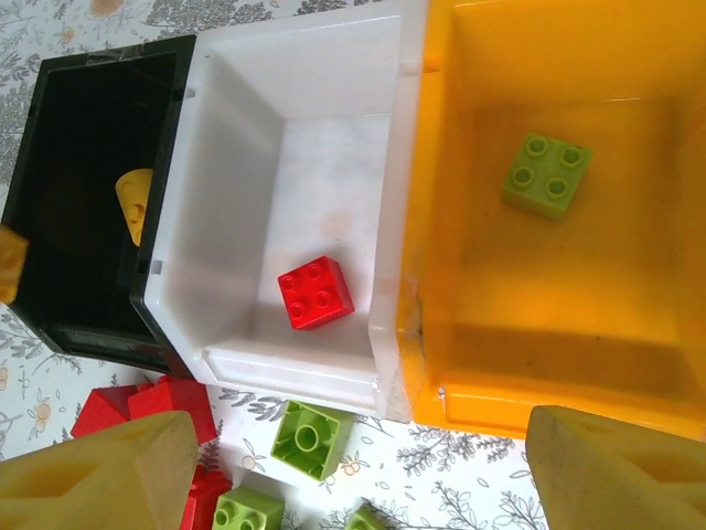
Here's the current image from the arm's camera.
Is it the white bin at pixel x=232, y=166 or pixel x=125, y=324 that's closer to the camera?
The white bin at pixel x=232, y=166 is closest.
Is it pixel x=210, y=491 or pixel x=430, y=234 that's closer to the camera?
Pixel x=430, y=234 is closest.
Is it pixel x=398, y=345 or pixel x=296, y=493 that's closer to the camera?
Pixel x=398, y=345 is closest.
